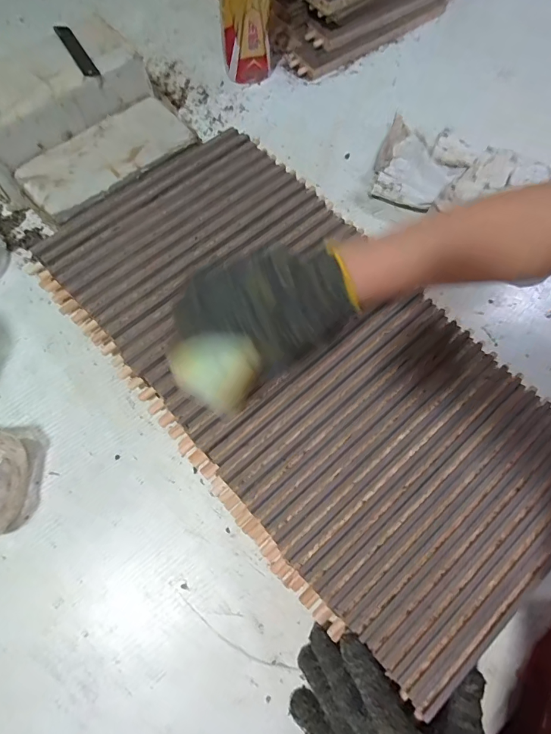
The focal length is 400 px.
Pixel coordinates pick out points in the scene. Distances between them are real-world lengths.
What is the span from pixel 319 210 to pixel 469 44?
18.21 inches

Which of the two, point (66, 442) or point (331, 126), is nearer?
point (66, 442)

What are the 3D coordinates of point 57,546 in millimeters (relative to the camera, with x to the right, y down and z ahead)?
(-213, 175, 386)

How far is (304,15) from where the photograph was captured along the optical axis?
606mm

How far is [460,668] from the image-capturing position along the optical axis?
323mm

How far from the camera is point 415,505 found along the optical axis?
36.4 cm

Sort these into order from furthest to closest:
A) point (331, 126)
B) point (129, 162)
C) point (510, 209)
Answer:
point (331, 126)
point (129, 162)
point (510, 209)

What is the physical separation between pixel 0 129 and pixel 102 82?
12.6 cm

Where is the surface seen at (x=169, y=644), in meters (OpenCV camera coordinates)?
(-0.097, 0.255, 0.363)

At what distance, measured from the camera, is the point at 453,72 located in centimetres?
64.7

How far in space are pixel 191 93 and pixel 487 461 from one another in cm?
63.6

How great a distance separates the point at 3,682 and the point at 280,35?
2.873 ft

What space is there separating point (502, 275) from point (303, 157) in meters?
0.355

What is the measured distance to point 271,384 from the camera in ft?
1.292

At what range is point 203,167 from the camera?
480mm

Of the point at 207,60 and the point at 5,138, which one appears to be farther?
the point at 207,60

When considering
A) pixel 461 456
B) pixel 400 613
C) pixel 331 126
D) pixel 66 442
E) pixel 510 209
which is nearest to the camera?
pixel 510 209

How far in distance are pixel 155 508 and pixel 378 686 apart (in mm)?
246

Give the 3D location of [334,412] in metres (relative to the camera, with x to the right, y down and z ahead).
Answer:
(0.058, 0.045, 0.391)

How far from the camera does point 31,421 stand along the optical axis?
0.425 metres

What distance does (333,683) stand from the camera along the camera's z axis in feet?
1.088

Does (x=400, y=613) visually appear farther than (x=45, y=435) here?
No

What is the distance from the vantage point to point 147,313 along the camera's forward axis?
0.414 m
